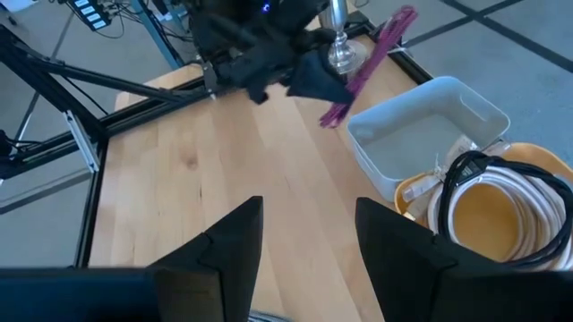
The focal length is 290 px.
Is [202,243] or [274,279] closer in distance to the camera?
[202,243]

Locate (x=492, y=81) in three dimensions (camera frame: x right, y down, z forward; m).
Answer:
(1.139, -0.430, 1.579)

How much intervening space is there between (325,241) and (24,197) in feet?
8.064

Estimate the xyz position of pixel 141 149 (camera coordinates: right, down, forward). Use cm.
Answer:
(-34.1, -2.5, 68.4)

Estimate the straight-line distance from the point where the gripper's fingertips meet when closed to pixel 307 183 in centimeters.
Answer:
40.1

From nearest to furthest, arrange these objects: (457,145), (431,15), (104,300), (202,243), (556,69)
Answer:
1. (104,300)
2. (202,243)
3. (457,145)
4. (556,69)
5. (431,15)

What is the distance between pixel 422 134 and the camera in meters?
0.506

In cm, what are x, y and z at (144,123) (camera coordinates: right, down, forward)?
(-36.1, -9.3, 74.2)

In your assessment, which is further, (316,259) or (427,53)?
(427,53)

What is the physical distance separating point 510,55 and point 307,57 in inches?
76.13

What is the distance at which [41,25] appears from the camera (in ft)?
12.817

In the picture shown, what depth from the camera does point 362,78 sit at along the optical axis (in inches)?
13.18

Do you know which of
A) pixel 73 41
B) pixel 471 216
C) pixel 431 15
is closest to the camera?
pixel 471 216

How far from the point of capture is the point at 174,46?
204.6 cm

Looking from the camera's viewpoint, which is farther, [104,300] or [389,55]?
[389,55]

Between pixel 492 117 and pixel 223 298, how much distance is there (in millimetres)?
499

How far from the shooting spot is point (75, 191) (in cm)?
191.7

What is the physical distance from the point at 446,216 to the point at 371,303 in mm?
153

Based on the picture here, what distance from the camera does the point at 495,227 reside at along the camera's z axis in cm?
38.2

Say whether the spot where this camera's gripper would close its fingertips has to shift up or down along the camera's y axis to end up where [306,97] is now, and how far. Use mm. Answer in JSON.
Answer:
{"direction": "up", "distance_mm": 93}

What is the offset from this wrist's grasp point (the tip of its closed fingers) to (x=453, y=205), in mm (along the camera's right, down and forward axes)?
(178, 32, 215)

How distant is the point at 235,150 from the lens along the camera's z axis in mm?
602

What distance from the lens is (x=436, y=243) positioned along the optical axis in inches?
2.75

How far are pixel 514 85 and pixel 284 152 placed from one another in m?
1.605

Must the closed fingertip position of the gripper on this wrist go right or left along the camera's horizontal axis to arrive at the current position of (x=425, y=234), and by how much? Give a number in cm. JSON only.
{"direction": "right", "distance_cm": 2.6}

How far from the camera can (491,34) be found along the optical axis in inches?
71.50

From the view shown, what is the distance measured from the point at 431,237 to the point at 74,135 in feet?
2.622
